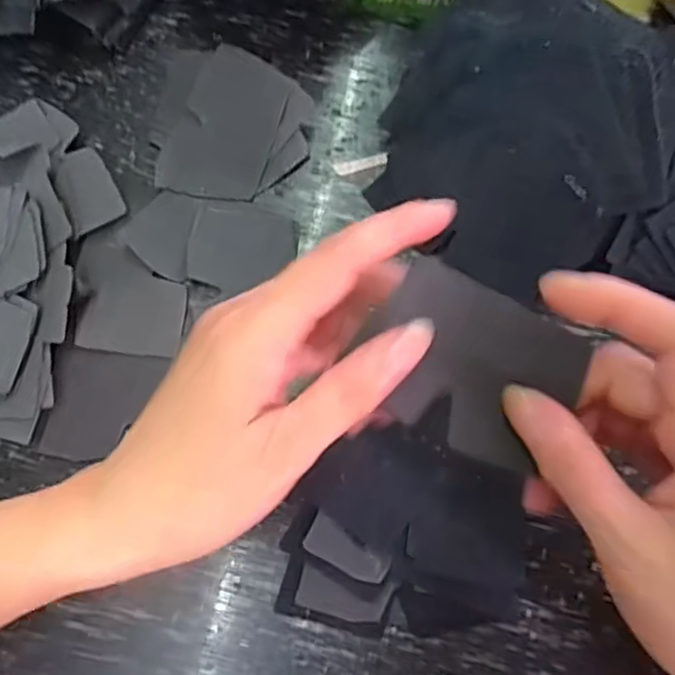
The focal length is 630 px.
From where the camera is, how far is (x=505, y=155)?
0.30 m

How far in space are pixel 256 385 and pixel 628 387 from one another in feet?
0.38

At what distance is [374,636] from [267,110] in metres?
0.26

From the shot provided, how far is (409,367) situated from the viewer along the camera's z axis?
202mm

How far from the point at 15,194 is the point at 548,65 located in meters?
0.26

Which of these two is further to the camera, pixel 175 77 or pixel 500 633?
pixel 175 77

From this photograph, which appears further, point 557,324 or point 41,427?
point 41,427

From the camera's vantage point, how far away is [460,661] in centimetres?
27.3

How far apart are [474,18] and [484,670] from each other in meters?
0.31

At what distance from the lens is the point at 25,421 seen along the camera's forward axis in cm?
28.9

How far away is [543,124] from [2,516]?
0.28 m

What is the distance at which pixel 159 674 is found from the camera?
0.27 meters

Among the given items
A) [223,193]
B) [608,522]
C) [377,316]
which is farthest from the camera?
[223,193]

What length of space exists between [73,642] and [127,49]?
307 millimetres

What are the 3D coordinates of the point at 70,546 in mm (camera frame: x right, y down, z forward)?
(-82, 64, 194)

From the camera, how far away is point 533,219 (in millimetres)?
301

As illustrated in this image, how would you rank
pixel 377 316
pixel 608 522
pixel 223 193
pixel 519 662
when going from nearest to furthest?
1. pixel 608 522
2. pixel 377 316
3. pixel 519 662
4. pixel 223 193

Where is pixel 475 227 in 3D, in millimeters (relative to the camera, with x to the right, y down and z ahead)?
(68, -54, 311)

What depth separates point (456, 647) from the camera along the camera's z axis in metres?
0.27

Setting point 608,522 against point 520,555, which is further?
point 520,555

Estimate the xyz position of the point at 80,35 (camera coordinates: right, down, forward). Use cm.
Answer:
(-14.5, -17.1, 35.6)

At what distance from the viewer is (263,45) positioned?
0.36 m

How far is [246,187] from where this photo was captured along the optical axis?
1.086 ft
